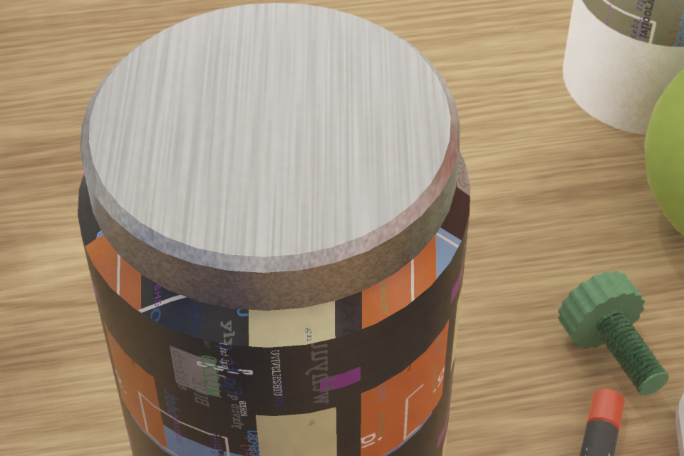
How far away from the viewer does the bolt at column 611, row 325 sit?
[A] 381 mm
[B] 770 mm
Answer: A
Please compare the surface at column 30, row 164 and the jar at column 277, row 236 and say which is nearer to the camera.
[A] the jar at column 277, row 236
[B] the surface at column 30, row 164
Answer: A
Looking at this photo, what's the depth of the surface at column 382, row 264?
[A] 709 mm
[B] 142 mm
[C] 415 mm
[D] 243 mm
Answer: D
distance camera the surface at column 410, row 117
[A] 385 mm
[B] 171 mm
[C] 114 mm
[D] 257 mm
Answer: D
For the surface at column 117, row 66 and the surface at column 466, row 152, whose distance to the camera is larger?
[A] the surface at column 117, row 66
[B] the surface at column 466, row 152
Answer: B
